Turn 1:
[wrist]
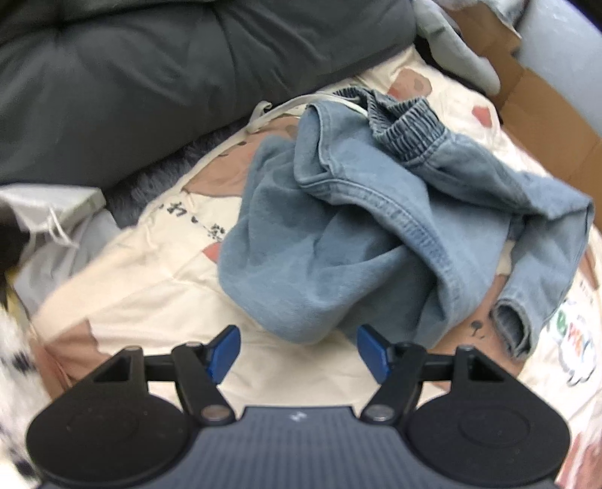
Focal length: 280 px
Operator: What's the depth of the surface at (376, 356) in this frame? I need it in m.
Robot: 0.105
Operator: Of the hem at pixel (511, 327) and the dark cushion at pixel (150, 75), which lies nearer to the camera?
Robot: dark cushion
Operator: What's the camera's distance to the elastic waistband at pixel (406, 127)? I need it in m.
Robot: 0.221
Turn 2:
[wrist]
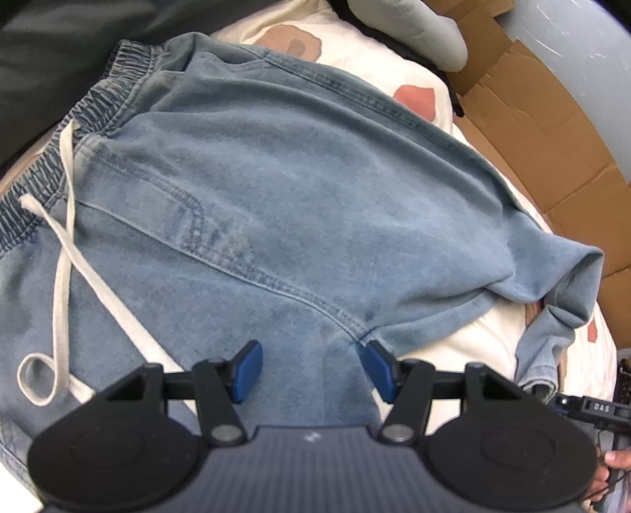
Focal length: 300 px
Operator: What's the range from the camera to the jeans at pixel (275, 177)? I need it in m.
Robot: 0.206
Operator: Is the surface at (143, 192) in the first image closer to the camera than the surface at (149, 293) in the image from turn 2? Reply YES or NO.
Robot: NO
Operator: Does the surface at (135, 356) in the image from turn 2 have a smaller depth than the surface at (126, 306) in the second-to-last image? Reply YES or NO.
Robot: YES
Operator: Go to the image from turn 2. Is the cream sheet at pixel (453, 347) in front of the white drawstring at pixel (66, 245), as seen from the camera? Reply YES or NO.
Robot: NO
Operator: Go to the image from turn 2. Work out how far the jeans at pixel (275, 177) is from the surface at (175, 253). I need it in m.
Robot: 0.091
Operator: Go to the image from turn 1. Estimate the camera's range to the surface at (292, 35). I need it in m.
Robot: 0.278
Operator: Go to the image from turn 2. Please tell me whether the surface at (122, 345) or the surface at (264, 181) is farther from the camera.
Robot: surface at (264, 181)
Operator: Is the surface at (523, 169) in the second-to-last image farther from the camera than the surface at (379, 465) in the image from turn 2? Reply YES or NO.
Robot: YES
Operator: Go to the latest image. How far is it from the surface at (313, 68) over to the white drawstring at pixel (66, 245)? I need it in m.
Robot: 0.266
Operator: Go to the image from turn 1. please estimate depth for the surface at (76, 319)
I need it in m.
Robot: 0.168
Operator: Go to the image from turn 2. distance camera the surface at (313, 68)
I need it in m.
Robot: 0.233
